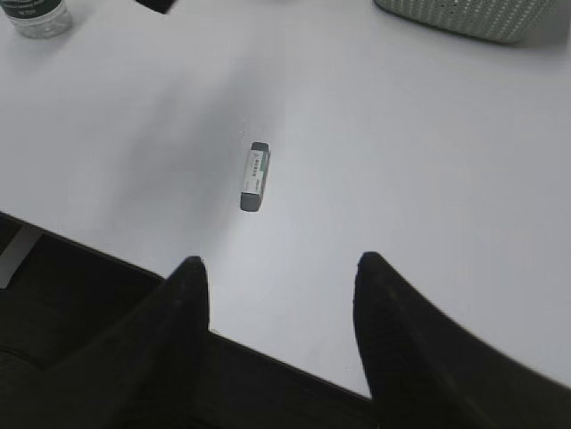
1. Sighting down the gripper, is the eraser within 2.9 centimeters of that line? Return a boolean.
false
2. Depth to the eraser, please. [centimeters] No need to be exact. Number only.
36
